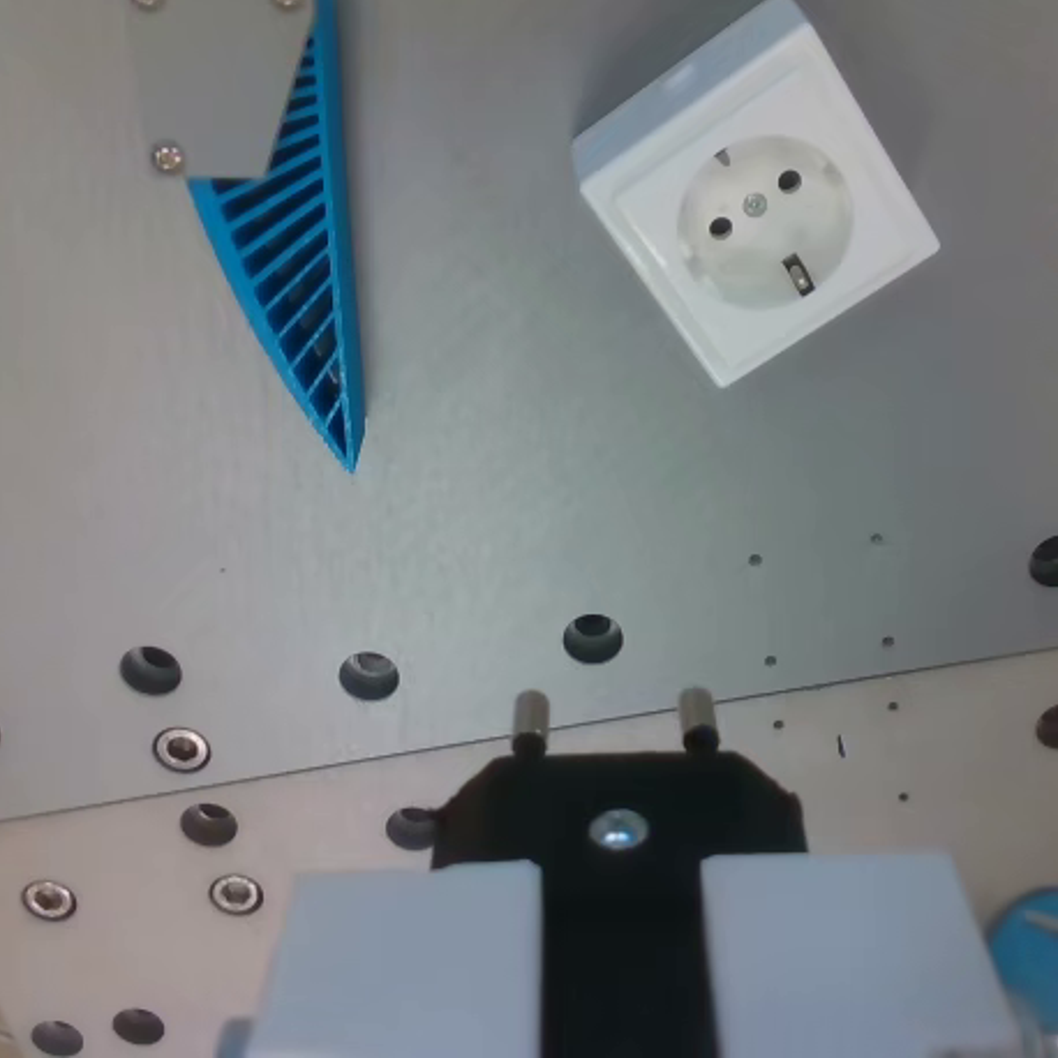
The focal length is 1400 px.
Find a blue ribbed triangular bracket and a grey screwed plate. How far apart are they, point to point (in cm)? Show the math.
Blue ribbed triangular bracket: pixel (301, 227), depth ~ 34.0 cm
Grey screwed plate: pixel (209, 54), depth ~ 30.8 cm
Offset in the image plane ~ 3.3 cm
Depth offset = 34.0 - 30.8 = 3.2 cm
Straight-line distance = sqrt(offset in the image plane**2 + depth offset**2) = sqrt(3.3**2 + 3.2**2) = 4.6 cm
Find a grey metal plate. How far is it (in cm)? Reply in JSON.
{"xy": [537, 481], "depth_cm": 39.9}
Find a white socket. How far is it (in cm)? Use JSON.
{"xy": [756, 188], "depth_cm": 32.9}
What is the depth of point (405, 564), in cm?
41.0
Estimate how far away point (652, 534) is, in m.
0.41
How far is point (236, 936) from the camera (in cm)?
47.5
